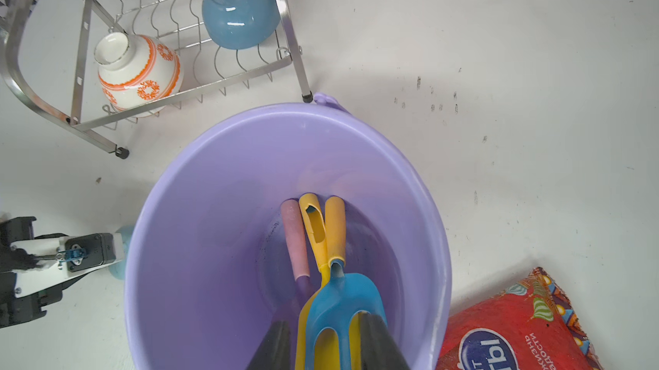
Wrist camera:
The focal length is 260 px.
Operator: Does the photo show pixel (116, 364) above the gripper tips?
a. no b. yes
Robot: a. no
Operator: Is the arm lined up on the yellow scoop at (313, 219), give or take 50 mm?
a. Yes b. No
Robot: b. No
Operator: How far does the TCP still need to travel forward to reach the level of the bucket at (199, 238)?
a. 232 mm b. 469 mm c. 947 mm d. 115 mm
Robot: d. 115 mm
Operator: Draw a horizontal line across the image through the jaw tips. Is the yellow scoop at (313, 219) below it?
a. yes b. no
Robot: b. no
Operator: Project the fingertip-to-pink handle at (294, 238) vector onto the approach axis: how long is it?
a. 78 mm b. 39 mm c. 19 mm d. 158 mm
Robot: d. 158 mm
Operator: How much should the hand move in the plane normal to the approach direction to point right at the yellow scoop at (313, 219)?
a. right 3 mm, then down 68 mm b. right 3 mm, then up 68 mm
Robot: a. right 3 mm, then down 68 mm
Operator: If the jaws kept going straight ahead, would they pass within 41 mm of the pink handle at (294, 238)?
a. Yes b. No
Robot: b. No
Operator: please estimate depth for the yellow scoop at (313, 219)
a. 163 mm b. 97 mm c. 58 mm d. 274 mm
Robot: d. 274 mm
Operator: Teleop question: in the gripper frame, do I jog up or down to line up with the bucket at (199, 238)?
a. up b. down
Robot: b. down
